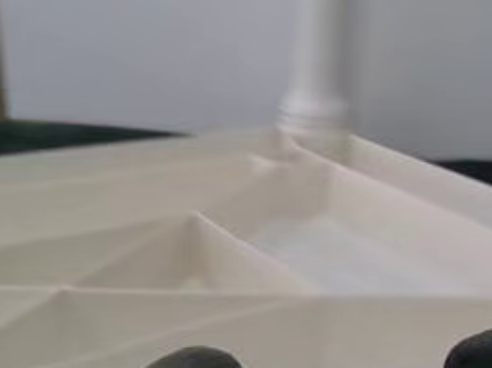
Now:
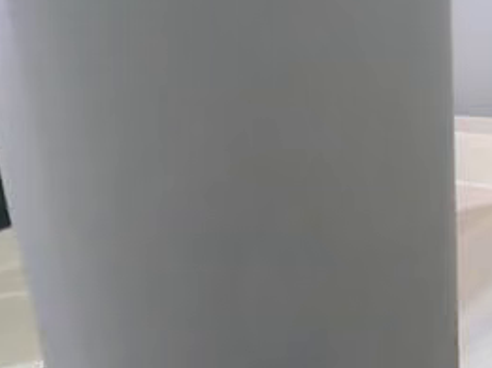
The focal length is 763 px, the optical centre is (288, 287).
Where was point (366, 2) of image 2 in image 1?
out of view
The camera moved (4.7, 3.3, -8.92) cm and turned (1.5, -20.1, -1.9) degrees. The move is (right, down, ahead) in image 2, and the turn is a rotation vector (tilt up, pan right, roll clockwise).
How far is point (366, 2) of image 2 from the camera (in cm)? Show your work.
Same point in image 1: out of view, so can't triangulate
Depth by eye ≈ 5.7 cm
